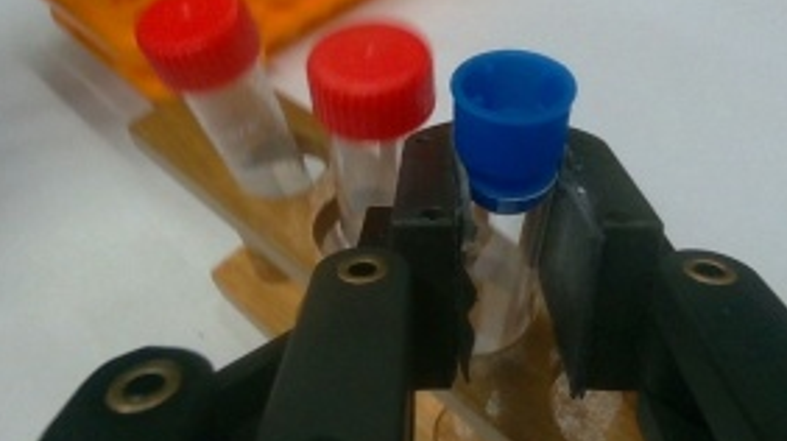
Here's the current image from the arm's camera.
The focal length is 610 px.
I need the width of the blue cap at (512, 87). Use m.
Somewhere near 0.013 m.

What's the span of the blue cap at (512, 87) along its longest direction (m)?
My estimate is 0.021 m.

